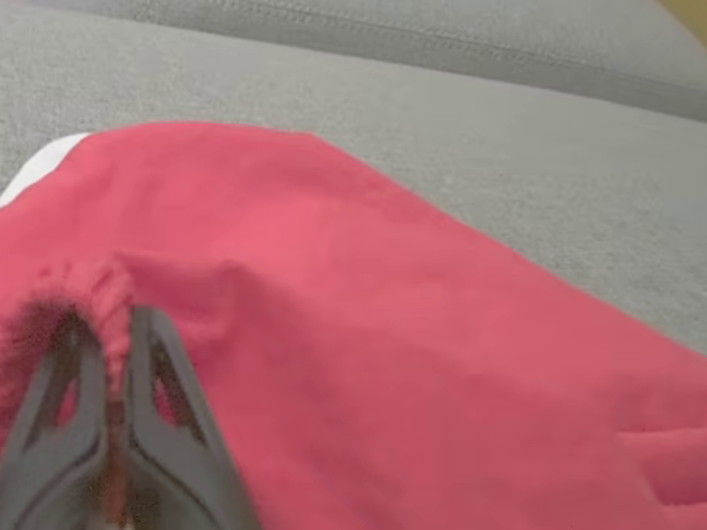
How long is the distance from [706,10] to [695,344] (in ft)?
2.13

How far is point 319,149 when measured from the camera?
21.9 centimetres

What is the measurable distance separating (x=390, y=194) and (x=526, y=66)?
1.441 feet

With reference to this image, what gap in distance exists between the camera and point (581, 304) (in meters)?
0.22

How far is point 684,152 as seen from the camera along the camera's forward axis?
439mm

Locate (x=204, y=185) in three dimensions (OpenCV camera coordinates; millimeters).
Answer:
(-38, -21, 198)

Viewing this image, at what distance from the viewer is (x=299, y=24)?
544mm

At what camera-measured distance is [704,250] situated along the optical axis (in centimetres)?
34.7

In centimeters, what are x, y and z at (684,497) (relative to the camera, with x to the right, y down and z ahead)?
(7.0, 5.1, 19.5)

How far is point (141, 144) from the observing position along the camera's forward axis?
0.20 meters

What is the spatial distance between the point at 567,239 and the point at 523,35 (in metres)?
0.36

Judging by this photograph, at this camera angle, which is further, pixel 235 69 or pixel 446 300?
pixel 235 69

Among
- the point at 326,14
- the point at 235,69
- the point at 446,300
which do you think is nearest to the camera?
the point at 446,300

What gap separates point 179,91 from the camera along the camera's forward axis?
295 mm

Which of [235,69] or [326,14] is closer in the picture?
[235,69]

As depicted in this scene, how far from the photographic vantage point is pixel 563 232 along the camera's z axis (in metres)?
0.31

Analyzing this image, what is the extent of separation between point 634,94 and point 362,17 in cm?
24.0

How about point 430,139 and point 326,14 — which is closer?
point 430,139

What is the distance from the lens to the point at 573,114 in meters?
0.43

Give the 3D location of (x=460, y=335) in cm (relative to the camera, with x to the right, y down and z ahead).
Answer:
(2.3, 1.6, 19.3)

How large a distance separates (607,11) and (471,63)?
0.16 meters

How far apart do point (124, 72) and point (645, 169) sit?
241 millimetres

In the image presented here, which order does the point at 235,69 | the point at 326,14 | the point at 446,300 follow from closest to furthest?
1. the point at 446,300
2. the point at 235,69
3. the point at 326,14
